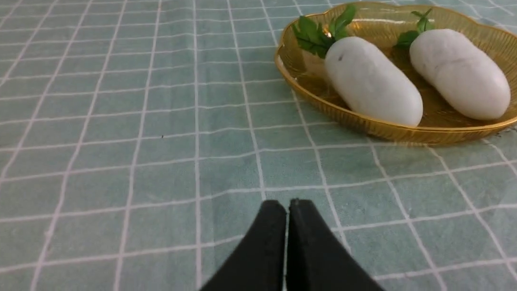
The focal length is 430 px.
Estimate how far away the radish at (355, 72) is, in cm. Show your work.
Physical size ≈ 5.0 cm
Edge pixels: (335, 88), (382, 53)
Size in pixels = √((382 − 335)² + (88 − 53)²) = 59 px
Distance from the camera = focal length × physical size ÷ size in pixels = 430 × 5.0 ÷ 59 = 36.4 cm
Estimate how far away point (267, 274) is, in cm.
7.8
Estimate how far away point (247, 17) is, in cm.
55.9
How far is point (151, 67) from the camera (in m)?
0.452
